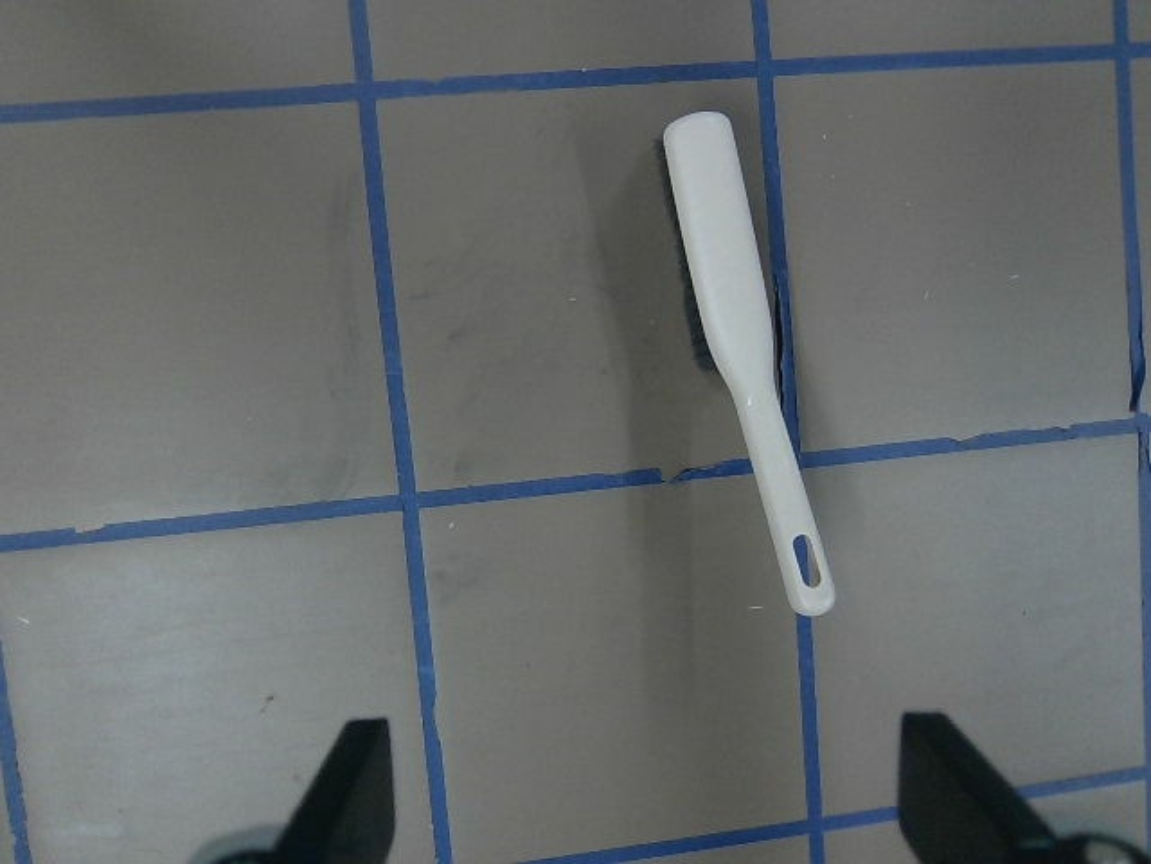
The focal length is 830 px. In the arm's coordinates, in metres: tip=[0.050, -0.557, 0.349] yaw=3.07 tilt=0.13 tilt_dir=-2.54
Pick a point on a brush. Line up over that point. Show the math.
Brush: pixel (709, 197)
Going straight down, the gripper lands at: (545, 520)
Offset right in the image ≈ 0.089 m
Offset up in the image ≈ 0.180 m
Image right, in the arm's axes = (cos(yaw), sin(yaw)) = (cos(3.07), sin(3.07)) = (-0.997, 0.072)
Image up, in the arm's axes = (-sin(yaw), cos(yaw)) = (-0.072, -0.997)
Move = offset right · image right + offset up · image up = 0.089 · (-0.997, 0.072) + 0.180 · (-0.072, -0.997) = (-0.102, -0.173) m
New position = tip + move = (0.050, -0.557) + (-0.102, -0.173) = (-0.052, -0.730) m
Length of the move = √((-0.102)² + (-0.173)²) = 0.201 m
Already lined up (within 0.02 m)? 0.201 ≥ 0.02, so no
